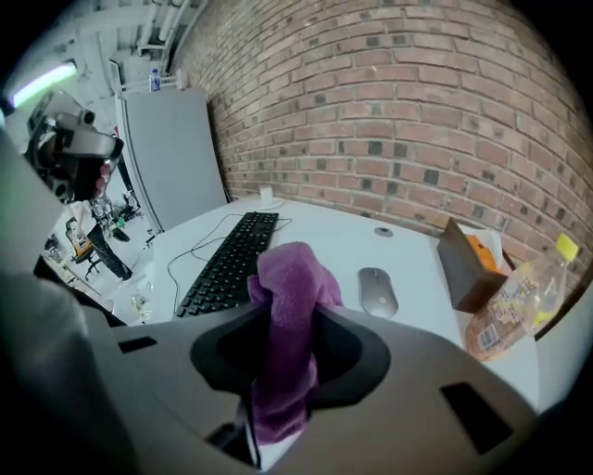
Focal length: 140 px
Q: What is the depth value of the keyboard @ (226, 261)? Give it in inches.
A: About 11.4 inches.
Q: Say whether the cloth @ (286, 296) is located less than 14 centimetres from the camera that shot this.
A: Yes.
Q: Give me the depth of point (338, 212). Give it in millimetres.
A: About 515 millimetres.
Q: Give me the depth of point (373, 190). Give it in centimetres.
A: About 42.6 centimetres.
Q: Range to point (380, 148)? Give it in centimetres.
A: About 34.9 centimetres.
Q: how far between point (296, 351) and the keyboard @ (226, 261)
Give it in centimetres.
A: About 26.2 centimetres.
